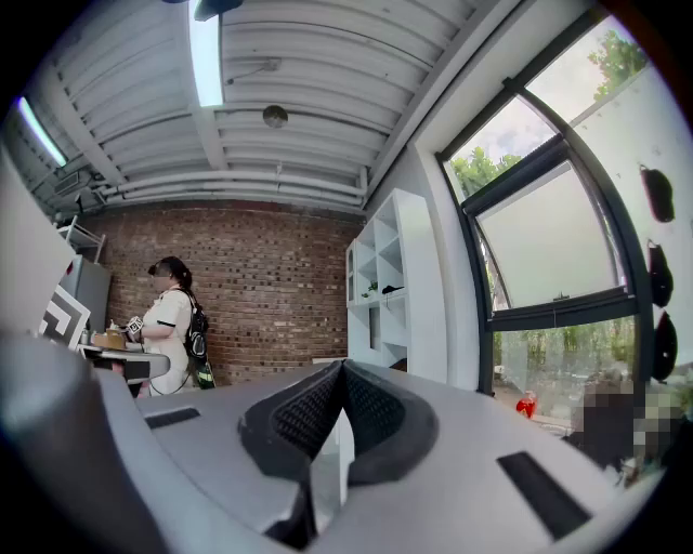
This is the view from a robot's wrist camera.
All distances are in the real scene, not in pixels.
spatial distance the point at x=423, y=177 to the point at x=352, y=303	1216 mm
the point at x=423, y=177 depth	1069 mm
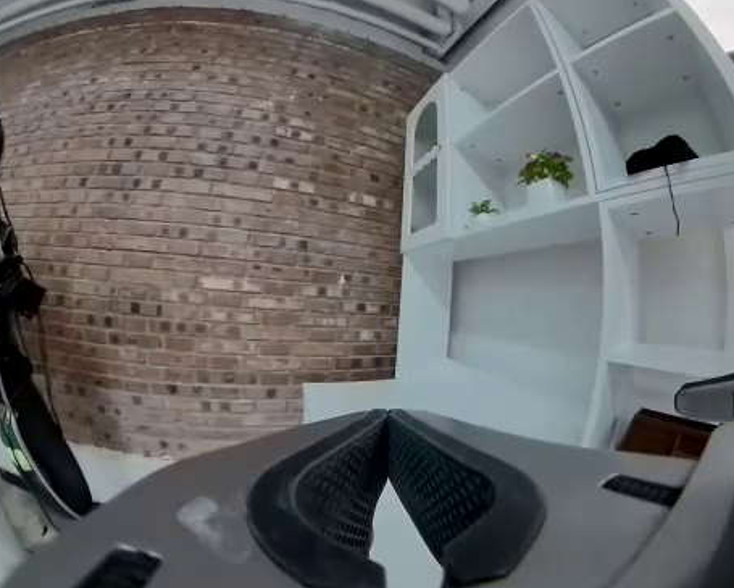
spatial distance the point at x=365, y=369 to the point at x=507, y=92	1224 mm
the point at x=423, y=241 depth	781 mm
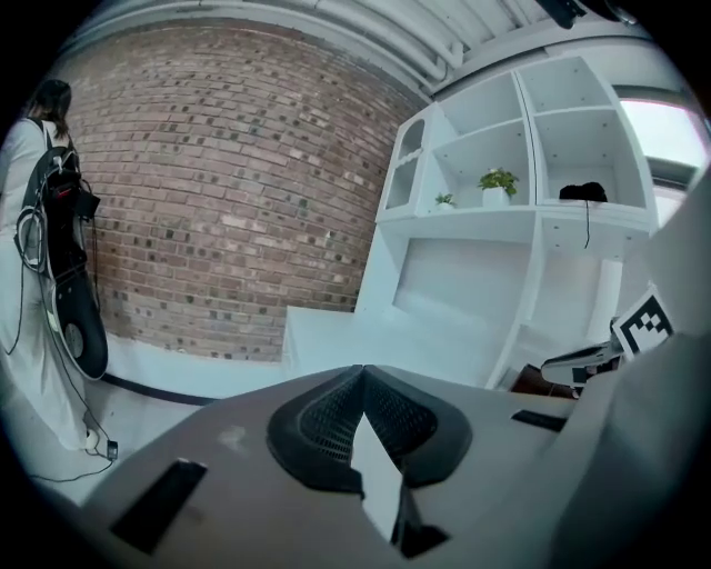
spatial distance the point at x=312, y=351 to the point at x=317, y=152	926 mm
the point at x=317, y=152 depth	732 mm
